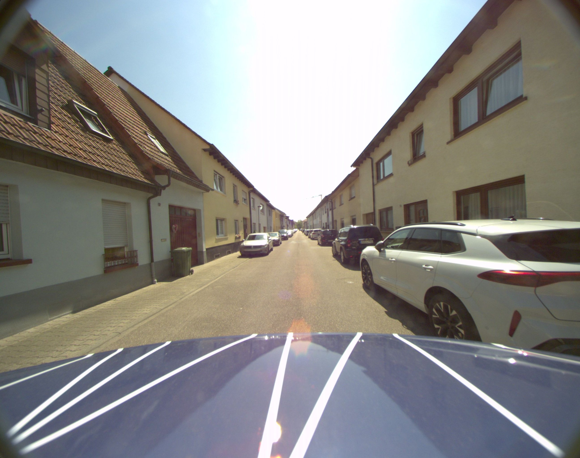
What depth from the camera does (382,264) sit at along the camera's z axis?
4.10 meters

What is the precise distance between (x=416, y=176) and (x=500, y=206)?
3166 millimetres

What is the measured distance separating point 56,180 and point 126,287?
301 cm

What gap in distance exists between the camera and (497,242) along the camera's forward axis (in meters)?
2.25

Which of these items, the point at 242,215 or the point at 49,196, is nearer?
the point at 49,196

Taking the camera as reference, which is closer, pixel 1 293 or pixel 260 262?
pixel 1 293

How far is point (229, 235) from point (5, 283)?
11.0 meters

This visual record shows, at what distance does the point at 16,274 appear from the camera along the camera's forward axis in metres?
3.51

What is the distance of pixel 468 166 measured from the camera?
18.7ft

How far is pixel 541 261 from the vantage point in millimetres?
1871

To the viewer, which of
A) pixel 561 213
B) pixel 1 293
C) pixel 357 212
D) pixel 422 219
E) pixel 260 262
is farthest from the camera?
pixel 357 212

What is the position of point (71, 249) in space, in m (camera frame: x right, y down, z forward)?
(-4.77, 0.38, 4.43)

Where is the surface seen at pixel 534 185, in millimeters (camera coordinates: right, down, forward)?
(4883, -910, 4095)

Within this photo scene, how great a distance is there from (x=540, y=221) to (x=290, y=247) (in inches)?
626

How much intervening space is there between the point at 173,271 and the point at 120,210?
9.01 feet

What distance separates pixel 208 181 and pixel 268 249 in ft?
18.1

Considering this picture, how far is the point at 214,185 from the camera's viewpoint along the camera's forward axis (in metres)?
13.0

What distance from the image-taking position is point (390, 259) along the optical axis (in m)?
3.96

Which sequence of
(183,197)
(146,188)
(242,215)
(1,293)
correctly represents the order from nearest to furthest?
(1,293)
(146,188)
(183,197)
(242,215)

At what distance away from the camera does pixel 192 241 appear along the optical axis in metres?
9.94

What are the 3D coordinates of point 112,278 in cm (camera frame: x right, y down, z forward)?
(-463, 121, 530)

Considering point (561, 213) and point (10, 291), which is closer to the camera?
point (10, 291)

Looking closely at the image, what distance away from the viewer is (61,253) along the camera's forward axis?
4.24 m
